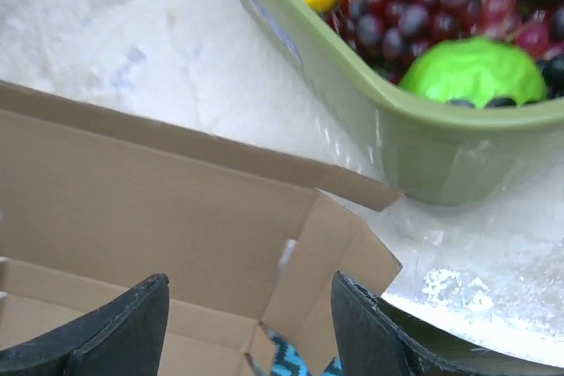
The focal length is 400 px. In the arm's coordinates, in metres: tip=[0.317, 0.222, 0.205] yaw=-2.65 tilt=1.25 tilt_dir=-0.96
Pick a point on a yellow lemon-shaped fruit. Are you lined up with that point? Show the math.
Yellow lemon-shaped fruit: pixel (322, 5)
Spot straight below the gripper: (309, 323)
Error right in the picture ≈ 0.025 m
Error up in the picture ≈ 0.268 m
Picture right, in the arm's axes = (cos(yaw), sin(yaw)) = (cos(-2.65), sin(-2.65)) = (-0.882, -0.472)
Picture up, in the arm's axes = (-sin(yaw), cos(yaw)) = (0.472, -0.882)
Move = error right * picture right + error up * picture up = 0.025 * (-0.882, -0.472) + 0.268 * (0.472, -0.882) = (0.104, -0.248) m
Target = tip + move = (0.317, 0.222) + (0.104, -0.248) = (0.421, -0.026) m
Length of the move = sqrt(0.104^2 + (-0.248)^2) = 0.269 m
Lined up (within 0.02 m)? 0.269 >= 0.02, so no
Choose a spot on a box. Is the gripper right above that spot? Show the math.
Box: pixel (95, 199)
Spot straight below the gripper: (309, 323)
Error right in the picture ≈ -0.111 m
Error up in the picture ≈ 0.068 m
Picture right, in the arm's axes = (cos(yaw), sin(yaw)) = (cos(-2.65), sin(-2.65)) = (-0.882, -0.472)
Picture up, in the arm's axes = (-sin(yaw), cos(yaw)) = (0.472, -0.882)
Move = error right * picture right + error up * picture up = -0.111 * (-0.882, -0.472) + 0.068 * (0.472, -0.882) = (0.130, -0.008) m
Target = tip + move = (0.317, 0.222) + (0.130, -0.008) = (0.447, 0.214) m
Length of the move = sqrt(0.130^2 + (-0.008)^2) = 0.130 m
Lined up (within 0.02 m)? 0.130 >= 0.02, so no
